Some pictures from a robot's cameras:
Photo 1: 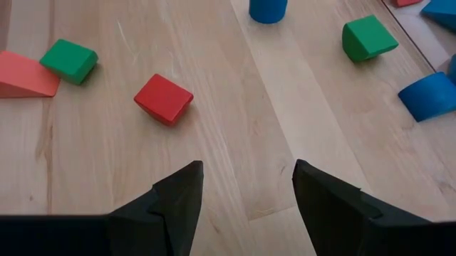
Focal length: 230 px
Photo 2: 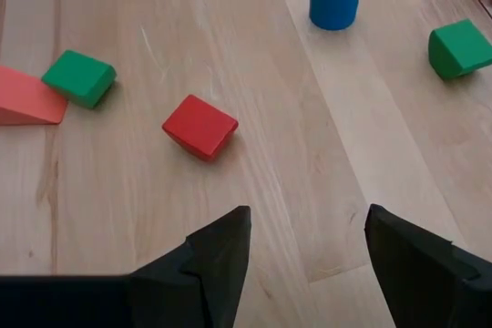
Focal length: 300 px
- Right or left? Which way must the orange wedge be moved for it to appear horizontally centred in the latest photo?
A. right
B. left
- A.
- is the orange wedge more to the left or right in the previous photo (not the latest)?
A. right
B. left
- B.
